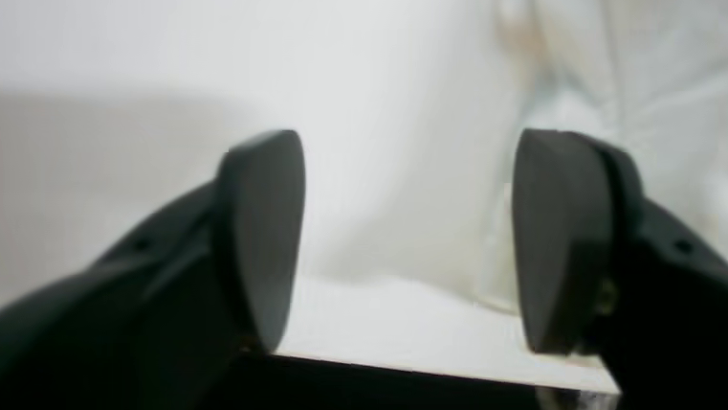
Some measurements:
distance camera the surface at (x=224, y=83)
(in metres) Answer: approximately 0.216 m
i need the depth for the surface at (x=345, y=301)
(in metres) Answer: approximately 0.226 m
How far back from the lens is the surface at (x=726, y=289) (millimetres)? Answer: approximately 63 mm
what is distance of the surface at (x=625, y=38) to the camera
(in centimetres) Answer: approximately 18.6 cm
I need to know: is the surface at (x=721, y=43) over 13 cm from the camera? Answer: yes
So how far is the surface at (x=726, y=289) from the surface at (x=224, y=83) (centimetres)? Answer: approximately 19.4 cm
